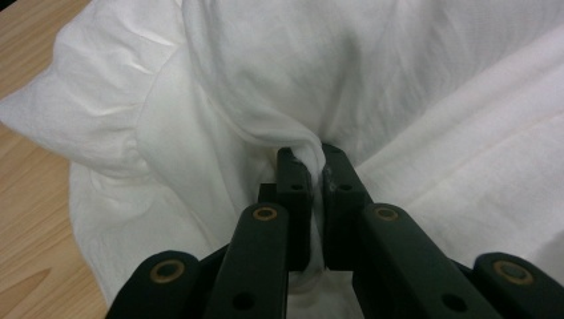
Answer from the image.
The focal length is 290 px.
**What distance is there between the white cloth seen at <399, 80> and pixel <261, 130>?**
~6.0 centimetres

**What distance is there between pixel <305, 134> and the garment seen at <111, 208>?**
~8.9 centimetres

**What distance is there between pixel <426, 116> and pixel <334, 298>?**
~8.1 centimetres

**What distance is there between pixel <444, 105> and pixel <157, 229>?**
~12.6 centimetres

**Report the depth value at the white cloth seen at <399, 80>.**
~11.7 centimetres

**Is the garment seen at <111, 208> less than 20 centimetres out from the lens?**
yes

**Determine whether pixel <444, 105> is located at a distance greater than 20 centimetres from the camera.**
no

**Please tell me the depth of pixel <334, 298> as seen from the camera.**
~8.7 centimetres

